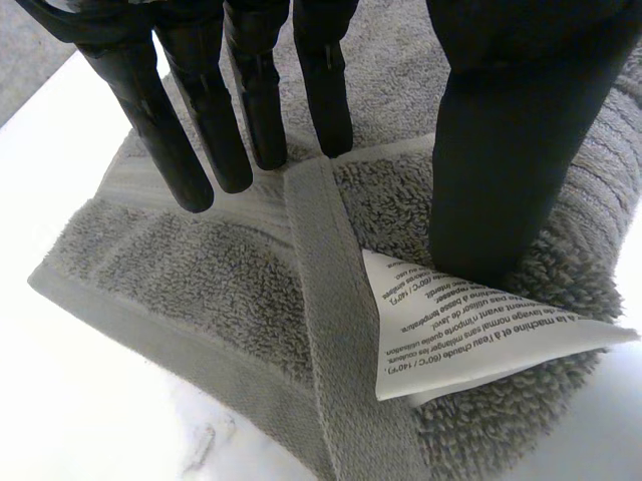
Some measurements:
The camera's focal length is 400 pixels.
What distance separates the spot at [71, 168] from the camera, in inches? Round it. 14 inches.
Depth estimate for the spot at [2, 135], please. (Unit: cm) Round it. 49 centimetres.
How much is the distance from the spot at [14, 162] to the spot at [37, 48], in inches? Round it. 7 inches.
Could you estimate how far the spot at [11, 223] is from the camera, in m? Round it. 0.35 metres.
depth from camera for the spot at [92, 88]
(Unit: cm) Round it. 43 centimetres.
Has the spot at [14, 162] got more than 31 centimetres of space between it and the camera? Yep.
